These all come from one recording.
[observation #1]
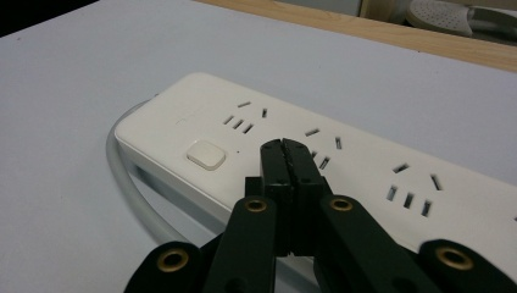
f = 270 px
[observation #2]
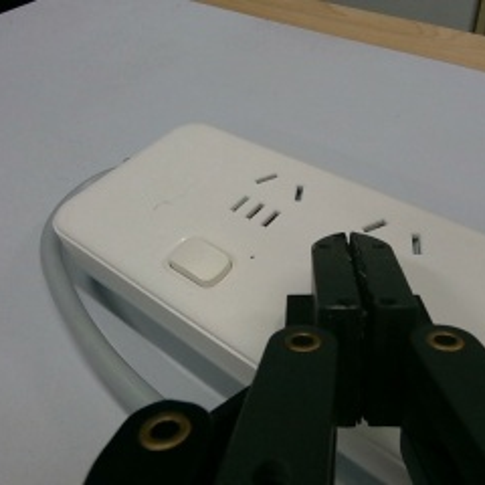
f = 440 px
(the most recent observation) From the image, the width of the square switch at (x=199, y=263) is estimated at 0.4 in.
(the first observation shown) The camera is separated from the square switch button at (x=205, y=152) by 4.8 in.
